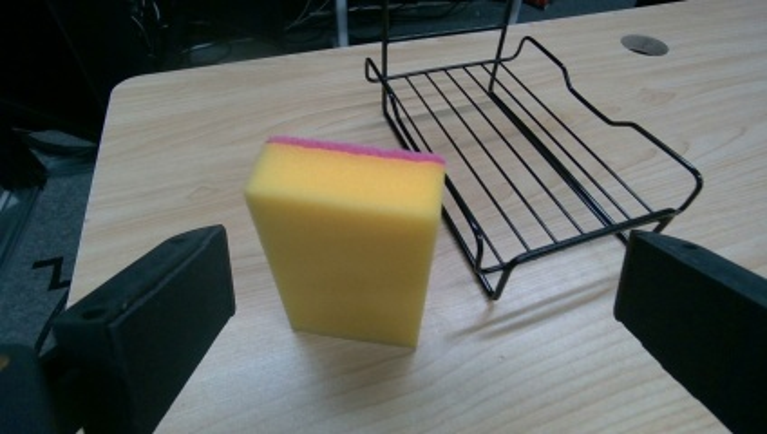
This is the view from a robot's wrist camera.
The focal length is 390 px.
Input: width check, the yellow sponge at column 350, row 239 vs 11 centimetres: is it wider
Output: No
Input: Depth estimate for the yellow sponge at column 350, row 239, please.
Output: 14.5 centimetres
